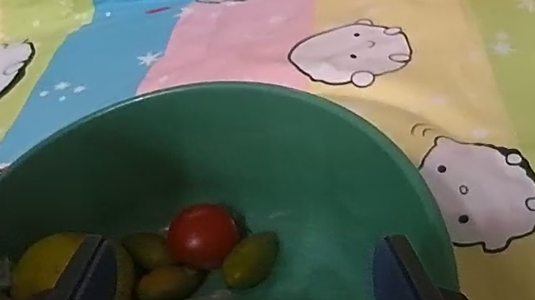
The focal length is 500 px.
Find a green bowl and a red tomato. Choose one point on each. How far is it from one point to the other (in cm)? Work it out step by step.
Green bowl: pixel (298, 165), depth ≈ 21.4 cm
Red tomato: pixel (203, 234), depth ≈ 23.0 cm
Difference in the image plane ≈ 5.5 cm
Depth difference = 23.0 - 21.4 = 1.6 cm
Straight-line distance = √(difference in the image plane² + depth difference²) = √(5.5² + 1.6²) = 5.7 cm
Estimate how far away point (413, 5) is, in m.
0.367
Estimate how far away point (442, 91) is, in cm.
28.7
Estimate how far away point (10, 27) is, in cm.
53.0
